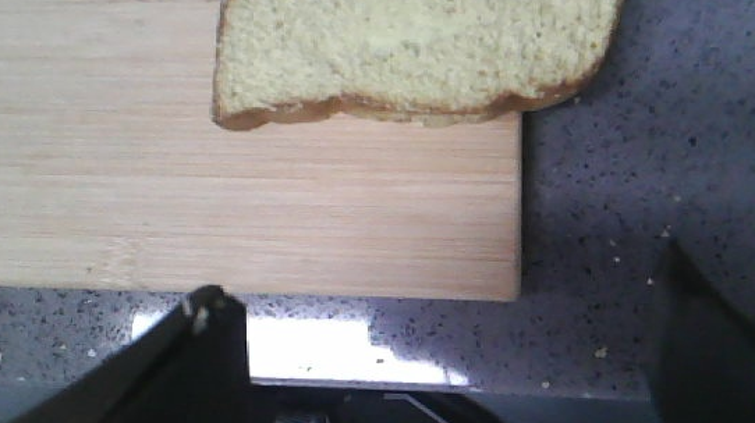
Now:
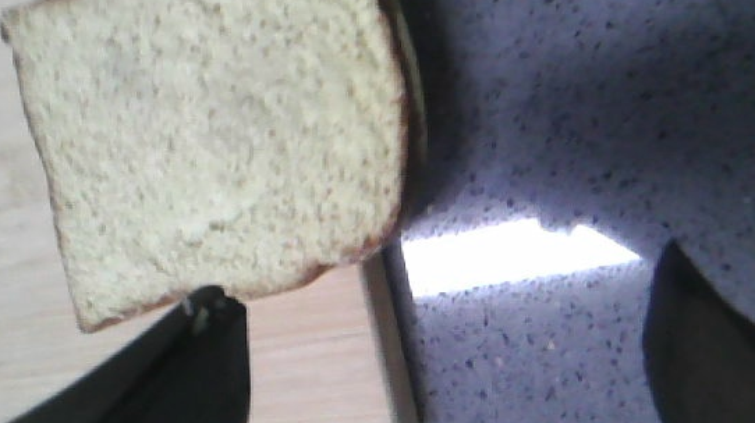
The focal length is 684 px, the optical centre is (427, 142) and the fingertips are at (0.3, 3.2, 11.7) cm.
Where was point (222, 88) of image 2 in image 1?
out of view
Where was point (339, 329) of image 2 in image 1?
[482, 174]
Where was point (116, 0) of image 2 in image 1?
out of view
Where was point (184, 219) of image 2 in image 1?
[378, 32]
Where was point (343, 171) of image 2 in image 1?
[556, 22]
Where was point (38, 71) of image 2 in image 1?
out of view
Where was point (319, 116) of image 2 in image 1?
out of view
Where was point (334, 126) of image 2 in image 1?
out of view
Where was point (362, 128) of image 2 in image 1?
out of view
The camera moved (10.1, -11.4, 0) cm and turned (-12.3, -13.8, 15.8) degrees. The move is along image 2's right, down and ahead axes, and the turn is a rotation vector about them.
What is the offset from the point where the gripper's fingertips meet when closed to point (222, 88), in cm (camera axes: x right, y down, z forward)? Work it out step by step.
In image 1: out of view, so can't triangulate
Depth ~ 21.4 cm
Right of the camera = (x - centre x) * depth / focal length = (222 - 427) * 21.4 / 684 = -6.4 cm
Down from the camera = (y - centre y) * depth / focal length = (88 - 142) * 21.4 / 684 = -1.7 cm
Offset = (right, down, depth) - fingertips = (-6.4, -1.7, 21.4) - (0.3, 3.2, 11.7) = (-6.7, -4.9, 9.7) cm
Between the fingers? no
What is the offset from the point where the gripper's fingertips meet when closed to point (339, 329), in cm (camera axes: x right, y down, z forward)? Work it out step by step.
In image 1: (482, 174)
Lens distortion: small
Corrected for the turn = (482, 174) rotated by (12.3, 13.8, -15.8) degrees = (641, -16)
Disparity in y = -16 - 329 = -345 px
Pixels from centre = -16 - 142 = -158 px
Depth = (focal length * move down - pixels from centre * move ahead) / disparity = (684 * (-11.4) - (-158) * 0) / (-345) = (-7797.6 - 0) / (-345) = -7797.6 / (-345) = 22.6 cm
Right of the camera = (x - centre x) * depth / focal length = (339 - 427) * 22.6 / 684 = -2.9 cm
Down from the camera = (y - centre y) * depth / focal length = (329 - 142) * 22.6 / 684 = 6.2 cm
Offset = (right, down, depth) - fingertips = (-2.9, 6.2, 22.6) - (0.3, 3.2, 11.7) = (-3.2, 3.0, 10.9) cm
Between the fingers? no
